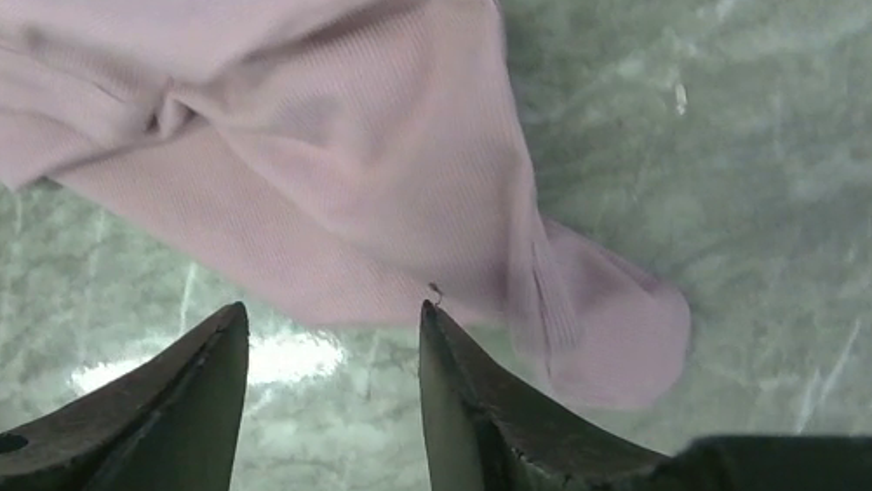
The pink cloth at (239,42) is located eight centimetres from the end effector's fingertips.
